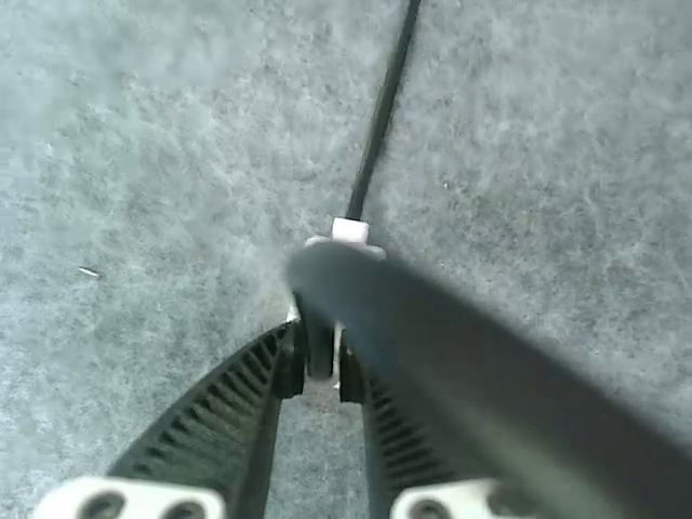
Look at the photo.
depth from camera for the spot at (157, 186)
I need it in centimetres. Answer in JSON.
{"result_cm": 18.8}

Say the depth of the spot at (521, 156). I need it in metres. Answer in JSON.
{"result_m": 0.162}

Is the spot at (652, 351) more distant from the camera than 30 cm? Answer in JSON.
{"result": false}

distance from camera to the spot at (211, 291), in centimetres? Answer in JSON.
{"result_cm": 18.9}

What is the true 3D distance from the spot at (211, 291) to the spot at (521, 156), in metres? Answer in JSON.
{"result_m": 0.124}

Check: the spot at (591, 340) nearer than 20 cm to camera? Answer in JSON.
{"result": true}

